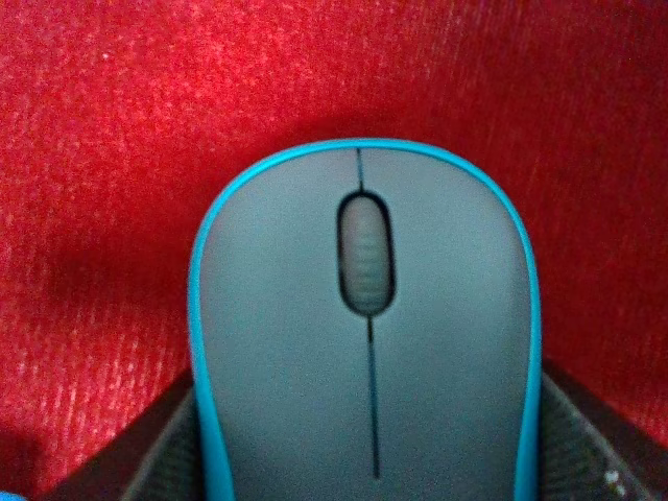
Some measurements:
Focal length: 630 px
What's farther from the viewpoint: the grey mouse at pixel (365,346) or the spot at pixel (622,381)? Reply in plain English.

Of the grey mouse at pixel (365,346) and the spot at pixel (622,381), the more distant from the viewpoint is the spot at pixel (622,381).

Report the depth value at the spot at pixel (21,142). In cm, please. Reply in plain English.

Looking through the camera, the spot at pixel (21,142) is about 12.2 cm away.

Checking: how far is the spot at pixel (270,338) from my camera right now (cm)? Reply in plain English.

In camera coordinates, the spot at pixel (270,338) has a depth of 10.0 cm.

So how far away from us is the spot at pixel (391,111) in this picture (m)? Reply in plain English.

The range from the camera to the spot at pixel (391,111) is 0.124 m.

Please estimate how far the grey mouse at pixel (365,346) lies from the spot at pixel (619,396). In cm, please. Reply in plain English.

The distance from the grey mouse at pixel (365,346) to the spot at pixel (619,396) is 6.1 cm.

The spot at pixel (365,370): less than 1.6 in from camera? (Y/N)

N

